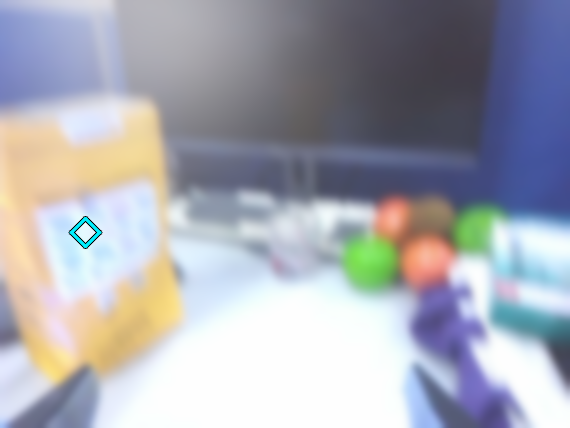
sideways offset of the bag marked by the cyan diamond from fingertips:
Left: 19 centimeters.
